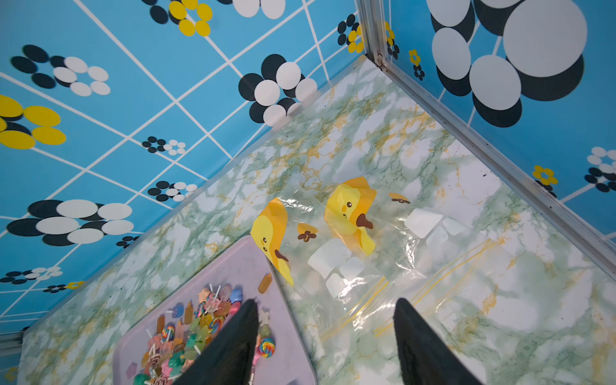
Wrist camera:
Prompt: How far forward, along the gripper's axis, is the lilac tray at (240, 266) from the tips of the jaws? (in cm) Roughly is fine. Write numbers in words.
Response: twenty-three centimetres

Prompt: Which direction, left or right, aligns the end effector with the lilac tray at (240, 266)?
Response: left

